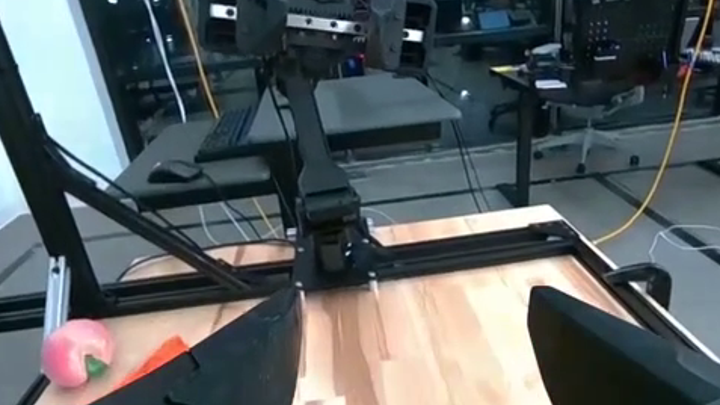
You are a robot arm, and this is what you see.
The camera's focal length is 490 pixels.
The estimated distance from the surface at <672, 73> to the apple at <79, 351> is 2.52 metres.
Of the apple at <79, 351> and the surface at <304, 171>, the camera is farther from the surface at <304, 171>.
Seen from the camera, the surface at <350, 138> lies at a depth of 1.05 metres.
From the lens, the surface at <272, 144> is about 1.03 metres away.
